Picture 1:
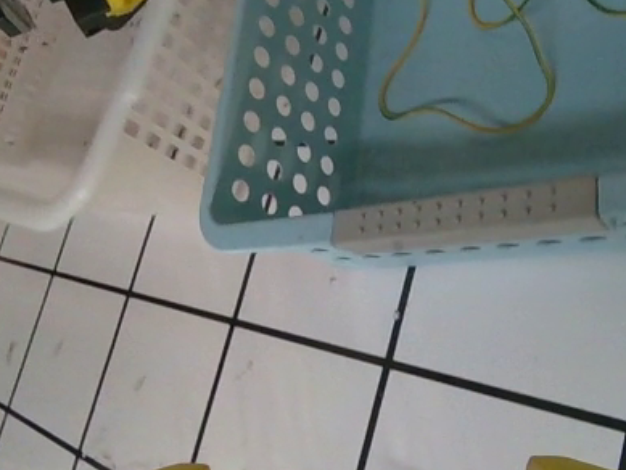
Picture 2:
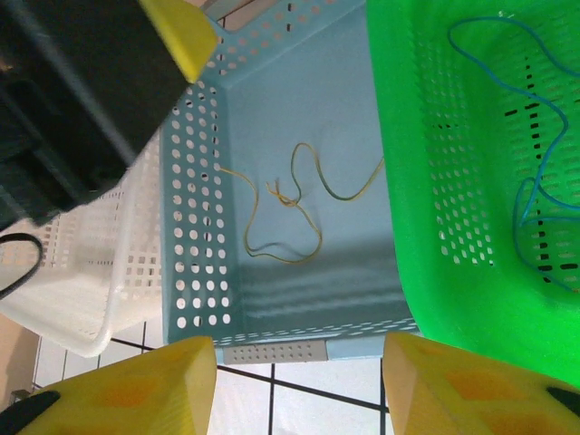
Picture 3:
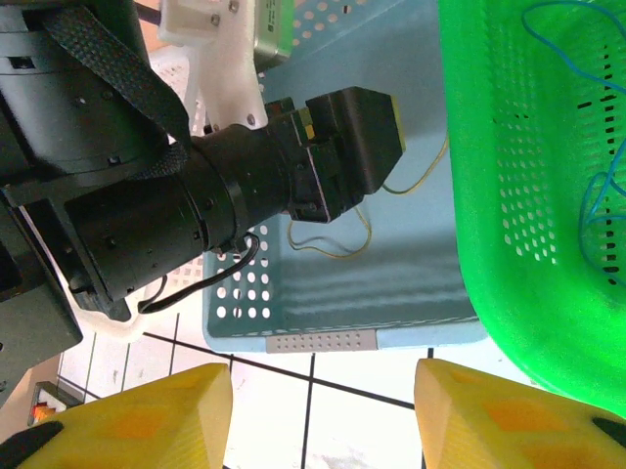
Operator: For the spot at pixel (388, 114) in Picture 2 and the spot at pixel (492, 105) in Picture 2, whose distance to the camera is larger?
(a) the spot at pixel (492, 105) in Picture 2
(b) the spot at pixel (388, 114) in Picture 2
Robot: (a) the spot at pixel (492, 105) in Picture 2
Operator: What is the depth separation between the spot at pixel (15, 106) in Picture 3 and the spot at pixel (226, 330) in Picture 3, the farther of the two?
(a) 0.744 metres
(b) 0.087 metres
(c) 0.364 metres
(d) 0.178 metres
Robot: (d) 0.178 metres
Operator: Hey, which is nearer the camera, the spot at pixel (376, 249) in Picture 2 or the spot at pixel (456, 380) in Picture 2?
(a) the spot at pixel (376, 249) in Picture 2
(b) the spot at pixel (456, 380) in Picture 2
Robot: (b) the spot at pixel (456, 380) in Picture 2
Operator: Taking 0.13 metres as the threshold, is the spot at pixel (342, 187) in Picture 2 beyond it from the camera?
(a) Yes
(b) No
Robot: (a) Yes
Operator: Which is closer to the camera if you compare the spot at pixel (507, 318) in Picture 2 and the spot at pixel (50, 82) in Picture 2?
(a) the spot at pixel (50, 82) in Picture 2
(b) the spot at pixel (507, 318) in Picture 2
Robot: (a) the spot at pixel (50, 82) in Picture 2
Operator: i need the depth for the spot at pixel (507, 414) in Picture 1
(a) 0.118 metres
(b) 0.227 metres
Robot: (b) 0.227 metres
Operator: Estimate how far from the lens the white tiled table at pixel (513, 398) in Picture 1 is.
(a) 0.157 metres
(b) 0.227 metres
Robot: (b) 0.227 metres
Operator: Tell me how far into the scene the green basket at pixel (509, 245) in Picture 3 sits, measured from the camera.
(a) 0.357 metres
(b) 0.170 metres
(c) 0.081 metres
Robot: (b) 0.170 metres
